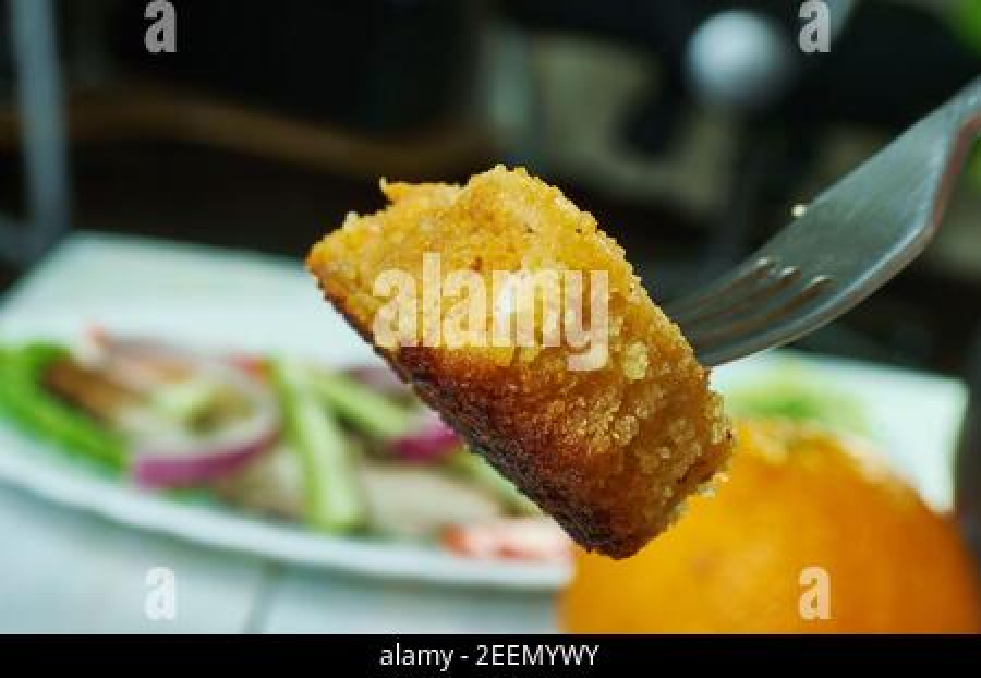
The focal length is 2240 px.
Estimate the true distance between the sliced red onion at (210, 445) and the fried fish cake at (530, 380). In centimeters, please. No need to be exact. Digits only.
24
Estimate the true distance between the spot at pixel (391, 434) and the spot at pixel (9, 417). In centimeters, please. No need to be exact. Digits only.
9
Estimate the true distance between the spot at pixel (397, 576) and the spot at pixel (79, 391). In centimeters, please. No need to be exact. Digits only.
11
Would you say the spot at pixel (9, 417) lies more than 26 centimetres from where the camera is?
Yes
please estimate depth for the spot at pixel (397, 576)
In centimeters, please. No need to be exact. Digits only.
48
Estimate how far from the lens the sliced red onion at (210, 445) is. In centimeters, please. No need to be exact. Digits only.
51
